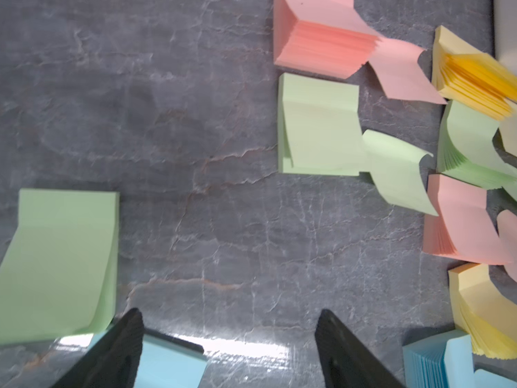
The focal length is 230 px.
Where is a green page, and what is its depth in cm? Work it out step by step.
Position in the image: (49, 297)
Opposite edges: (37, 340), (43, 190)
Apparent size = sqrt((43 - 37)^2 + (340 - 190)^2) = 150 px
True size: about 7.3 cm
Distance from the camera = focal length * true size / apparent size = 230 * 7.3 / 150 = 11.2 cm
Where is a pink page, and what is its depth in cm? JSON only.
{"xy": [394, 58], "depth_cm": 23.1}
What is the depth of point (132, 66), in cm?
16.1
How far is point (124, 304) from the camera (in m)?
0.152
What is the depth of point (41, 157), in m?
0.143
